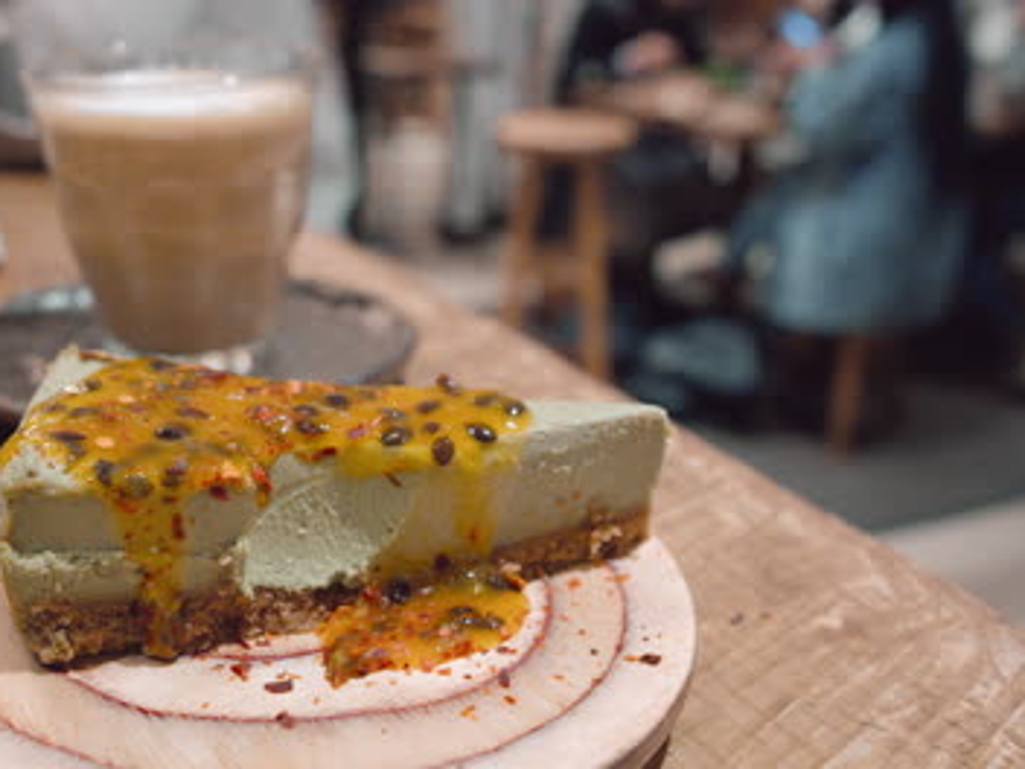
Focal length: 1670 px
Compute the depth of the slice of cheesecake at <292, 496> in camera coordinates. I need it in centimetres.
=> 32.1 cm
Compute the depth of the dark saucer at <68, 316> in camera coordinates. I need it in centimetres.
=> 43.8 cm
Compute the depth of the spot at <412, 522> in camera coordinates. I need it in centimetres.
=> 32.6 cm
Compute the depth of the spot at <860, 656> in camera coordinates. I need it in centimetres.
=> 32.4 cm
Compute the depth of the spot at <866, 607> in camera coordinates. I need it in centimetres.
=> 33.7 cm
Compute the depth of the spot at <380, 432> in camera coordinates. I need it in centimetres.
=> 32.4 cm
